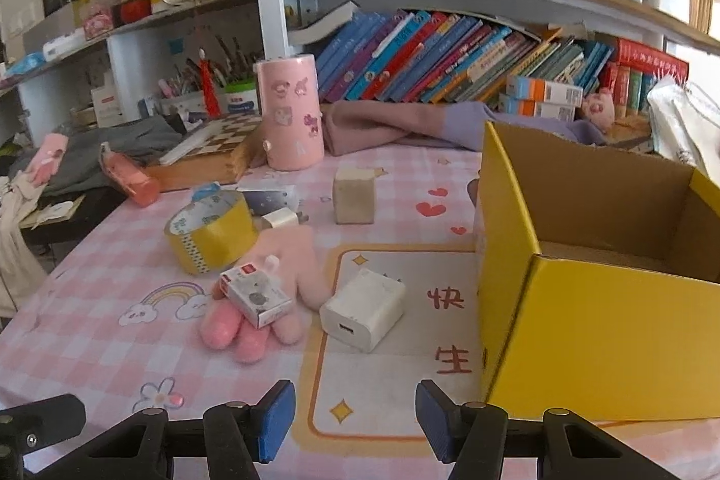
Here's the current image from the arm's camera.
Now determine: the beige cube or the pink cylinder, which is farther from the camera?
The pink cylinder.

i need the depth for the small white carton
About 27.0 cm.

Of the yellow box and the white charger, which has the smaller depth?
The yellow box.

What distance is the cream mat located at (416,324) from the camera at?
About 27.6 cm.

